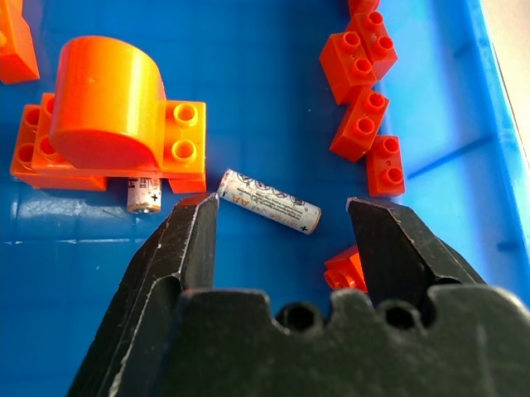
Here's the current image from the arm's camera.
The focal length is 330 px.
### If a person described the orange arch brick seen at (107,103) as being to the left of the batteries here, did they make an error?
No.

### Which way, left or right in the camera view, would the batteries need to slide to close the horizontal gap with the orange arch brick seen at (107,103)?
Left.

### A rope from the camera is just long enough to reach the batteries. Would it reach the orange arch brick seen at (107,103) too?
Yes.

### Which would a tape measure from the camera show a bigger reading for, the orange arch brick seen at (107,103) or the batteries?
The batteries.

